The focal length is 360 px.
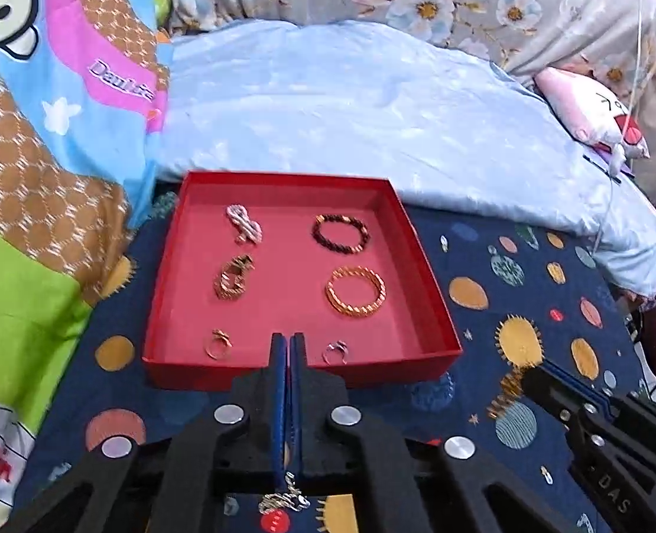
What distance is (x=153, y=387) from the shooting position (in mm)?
254

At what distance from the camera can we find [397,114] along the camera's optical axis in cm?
61.6

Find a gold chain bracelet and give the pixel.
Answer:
[356, 292]

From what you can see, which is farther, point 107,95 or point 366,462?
point 107,95

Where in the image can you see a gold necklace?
(285,499)

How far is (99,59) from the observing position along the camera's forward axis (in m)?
0.40

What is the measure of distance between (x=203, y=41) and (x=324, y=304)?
771mm

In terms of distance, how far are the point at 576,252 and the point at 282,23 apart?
0.99 metres

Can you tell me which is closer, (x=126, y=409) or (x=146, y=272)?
(x=126, y=409)

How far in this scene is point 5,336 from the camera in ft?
0.60

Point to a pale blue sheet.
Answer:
(376, 112)

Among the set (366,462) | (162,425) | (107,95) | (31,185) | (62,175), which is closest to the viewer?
(366,462)

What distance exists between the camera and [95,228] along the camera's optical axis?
315mm

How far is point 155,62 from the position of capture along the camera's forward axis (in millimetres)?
490

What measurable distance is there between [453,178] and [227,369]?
411 millimetres

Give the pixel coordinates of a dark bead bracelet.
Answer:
(341,233)

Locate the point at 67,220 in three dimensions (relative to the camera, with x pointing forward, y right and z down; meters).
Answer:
(0.293, -0.258, -0.043)

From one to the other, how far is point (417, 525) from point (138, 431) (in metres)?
0.25

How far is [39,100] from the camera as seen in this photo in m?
0.29

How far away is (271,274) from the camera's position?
36.1cm

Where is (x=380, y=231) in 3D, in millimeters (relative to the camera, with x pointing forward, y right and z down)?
(433, 63, -41)

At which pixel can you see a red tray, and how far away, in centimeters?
[424, 272], 34.1 centimeters
